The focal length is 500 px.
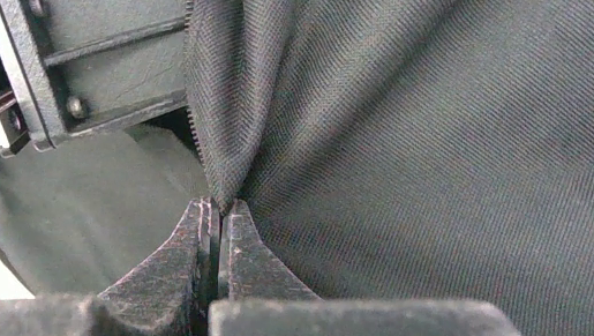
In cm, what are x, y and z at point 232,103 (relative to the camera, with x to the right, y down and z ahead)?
(-2.0, -1.9, 14.7)

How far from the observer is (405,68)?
0.145 m

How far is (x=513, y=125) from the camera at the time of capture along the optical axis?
140 millimetres

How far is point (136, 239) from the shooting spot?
26.9 cm

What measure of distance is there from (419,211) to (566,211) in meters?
0.038

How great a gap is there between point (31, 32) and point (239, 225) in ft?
0.243

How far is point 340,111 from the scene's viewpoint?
0.148 m

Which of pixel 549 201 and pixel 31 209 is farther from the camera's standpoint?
pixel 31 209

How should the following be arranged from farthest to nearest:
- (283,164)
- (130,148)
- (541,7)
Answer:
1. (130,148)
2. (283,164)
3. (541,7)

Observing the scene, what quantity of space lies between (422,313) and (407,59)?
11.8 cm

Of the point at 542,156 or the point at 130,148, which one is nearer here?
the point at 542,156

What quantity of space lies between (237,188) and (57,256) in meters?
0.200

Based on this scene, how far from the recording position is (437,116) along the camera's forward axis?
0.145 metres

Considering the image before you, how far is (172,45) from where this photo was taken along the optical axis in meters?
0.146

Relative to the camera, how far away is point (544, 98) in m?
0.135

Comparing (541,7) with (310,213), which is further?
(310,213)

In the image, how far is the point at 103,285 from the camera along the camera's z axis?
287 mm

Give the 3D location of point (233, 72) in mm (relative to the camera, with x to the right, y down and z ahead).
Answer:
(-19, -29, 147)

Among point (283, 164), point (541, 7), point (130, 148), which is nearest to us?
point (541, 7)

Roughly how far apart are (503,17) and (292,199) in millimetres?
80

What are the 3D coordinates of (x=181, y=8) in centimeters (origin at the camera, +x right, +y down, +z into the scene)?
(-3.4, -4.7, 14.4)

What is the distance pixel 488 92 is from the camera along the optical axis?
139 mm

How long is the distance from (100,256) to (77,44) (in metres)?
0.179
